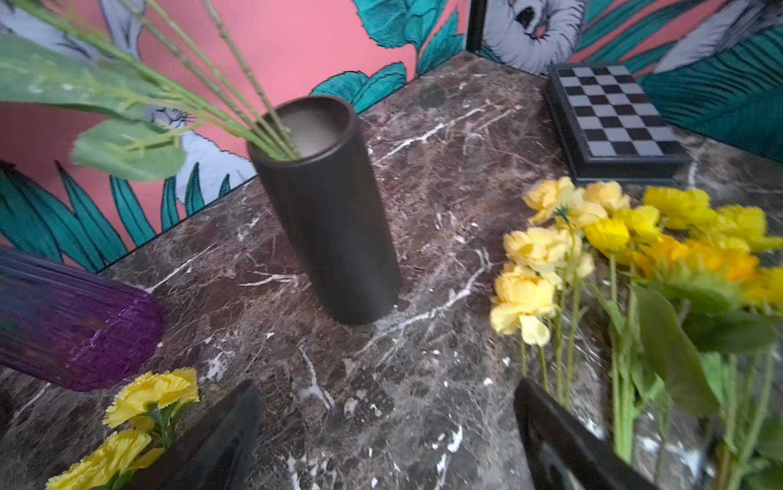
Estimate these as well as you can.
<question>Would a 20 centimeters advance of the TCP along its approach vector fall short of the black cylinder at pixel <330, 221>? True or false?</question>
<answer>false</answer>
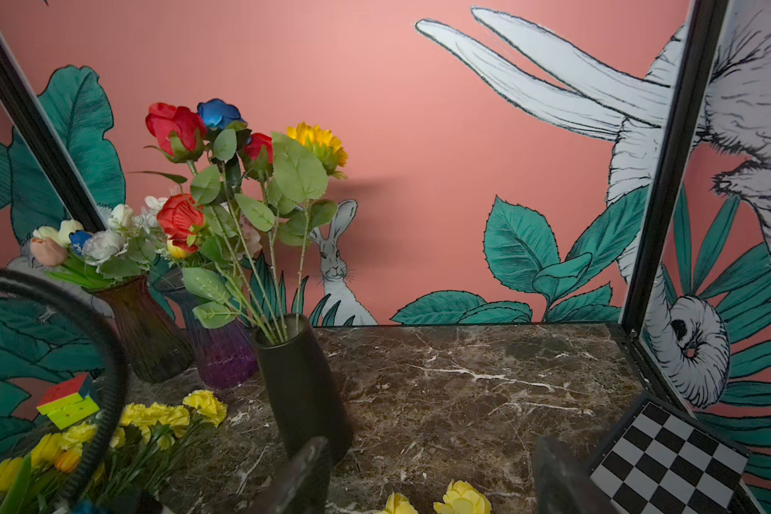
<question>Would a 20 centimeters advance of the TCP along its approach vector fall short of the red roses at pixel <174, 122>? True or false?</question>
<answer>true</answer>
